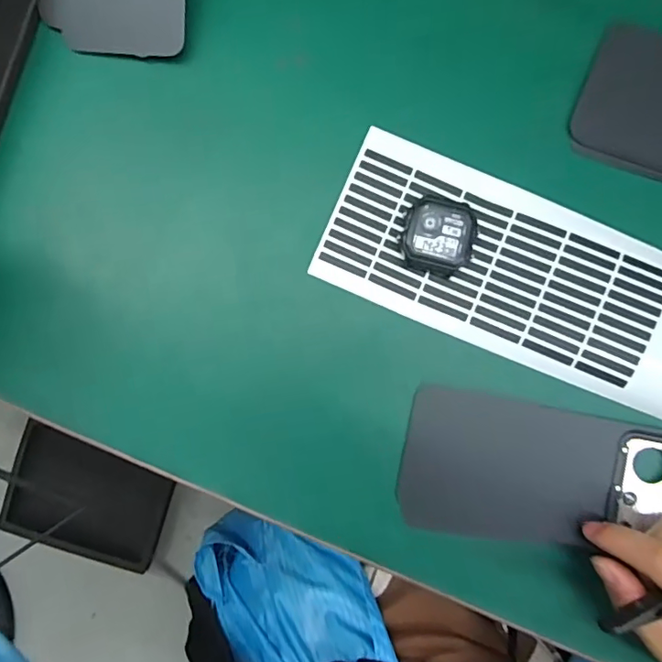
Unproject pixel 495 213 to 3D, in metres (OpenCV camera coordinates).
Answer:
(0.095, -0.068, 0.319)

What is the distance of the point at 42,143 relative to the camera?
309mm

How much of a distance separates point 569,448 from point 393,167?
7.51 inches

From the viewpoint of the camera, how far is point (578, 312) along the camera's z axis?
0.31 metres

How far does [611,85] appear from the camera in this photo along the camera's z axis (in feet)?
1.05

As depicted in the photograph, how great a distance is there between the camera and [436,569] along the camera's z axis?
309mm

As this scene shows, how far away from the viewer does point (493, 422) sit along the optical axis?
12.57 inches

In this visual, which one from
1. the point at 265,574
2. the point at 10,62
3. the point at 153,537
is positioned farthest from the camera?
the point at 153,537

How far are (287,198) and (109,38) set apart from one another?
139 millimetres

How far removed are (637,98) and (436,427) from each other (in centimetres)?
22.1

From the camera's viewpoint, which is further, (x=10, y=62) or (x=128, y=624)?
(x=128, y=624)

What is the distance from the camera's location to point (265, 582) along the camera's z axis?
18.95 inches

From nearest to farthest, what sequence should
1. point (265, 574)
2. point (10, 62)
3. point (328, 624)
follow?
1. point (10, 62)
2. point (328, 624)
3. point (265, 574)

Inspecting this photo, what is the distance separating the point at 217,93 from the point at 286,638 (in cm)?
41.2

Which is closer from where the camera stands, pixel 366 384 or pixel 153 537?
pixel 366 384

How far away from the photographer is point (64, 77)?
31.1 centimetres

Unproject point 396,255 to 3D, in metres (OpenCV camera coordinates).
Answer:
(0.037, -0.044, 0.316)

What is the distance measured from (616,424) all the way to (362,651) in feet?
0.84

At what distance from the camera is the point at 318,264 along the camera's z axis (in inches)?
12.36

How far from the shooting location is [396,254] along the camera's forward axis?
315 millimetres

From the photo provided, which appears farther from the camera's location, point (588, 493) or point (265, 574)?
point (265, 574)

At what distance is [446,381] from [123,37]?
10.79 inches

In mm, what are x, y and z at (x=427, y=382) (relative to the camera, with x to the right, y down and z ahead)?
(55, 30, 314)
